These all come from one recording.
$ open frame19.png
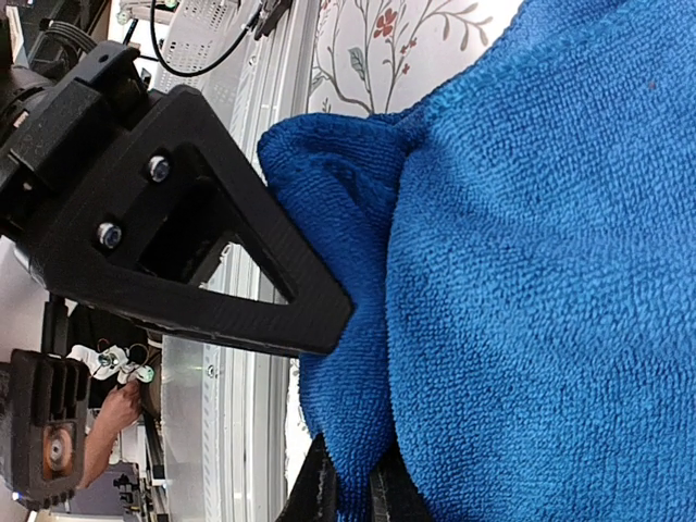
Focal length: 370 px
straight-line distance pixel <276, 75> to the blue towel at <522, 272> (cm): 25
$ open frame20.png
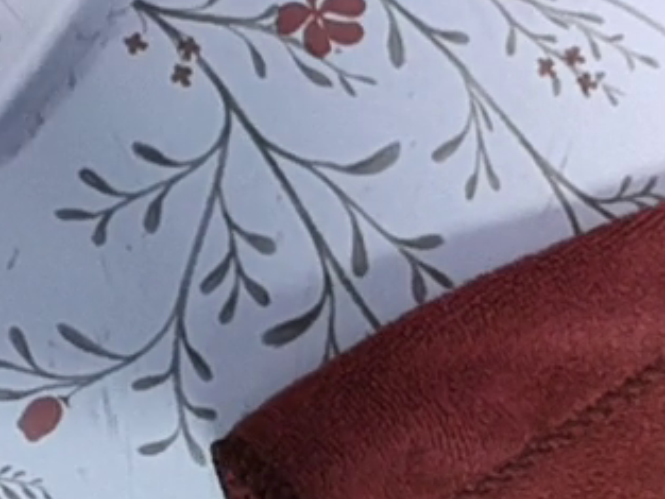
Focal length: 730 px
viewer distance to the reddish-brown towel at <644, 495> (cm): 14
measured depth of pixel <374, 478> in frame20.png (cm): 13
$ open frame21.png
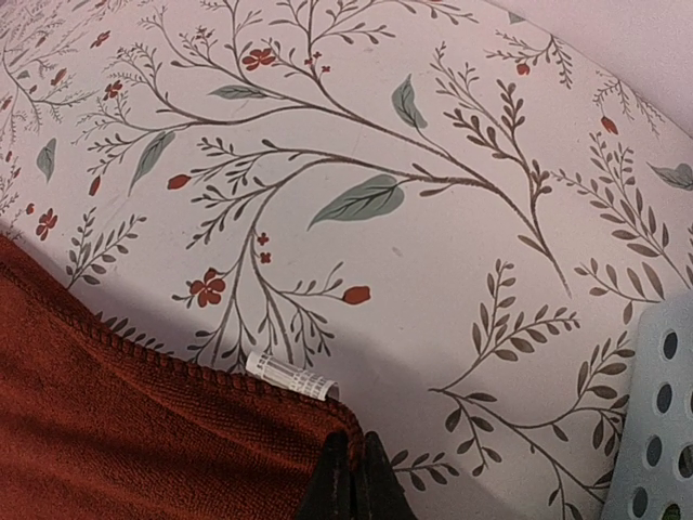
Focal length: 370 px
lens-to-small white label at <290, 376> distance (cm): 10
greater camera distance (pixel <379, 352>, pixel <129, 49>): pixel <129, 49>
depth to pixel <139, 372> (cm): 10
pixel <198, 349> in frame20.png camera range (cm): 13
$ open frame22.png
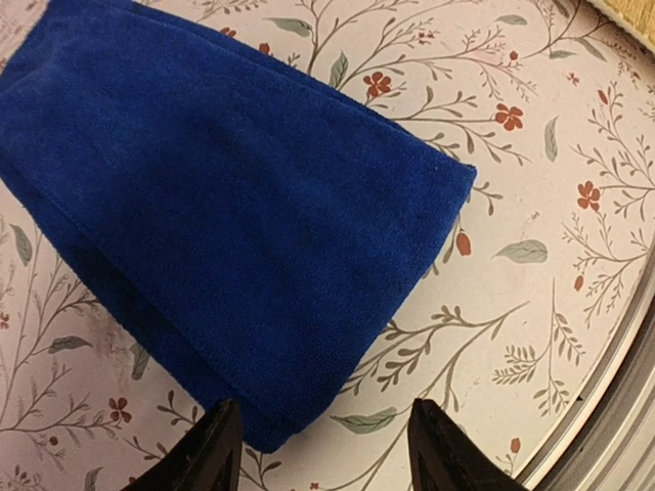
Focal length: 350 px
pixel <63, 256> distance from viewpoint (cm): 15
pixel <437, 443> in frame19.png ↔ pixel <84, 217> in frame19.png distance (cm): 9
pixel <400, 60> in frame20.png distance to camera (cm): 13
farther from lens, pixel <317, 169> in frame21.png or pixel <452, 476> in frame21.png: pixel <317, 169> in frame21.png
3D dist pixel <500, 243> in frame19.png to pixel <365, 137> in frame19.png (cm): 5
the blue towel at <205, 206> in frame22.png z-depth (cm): 15
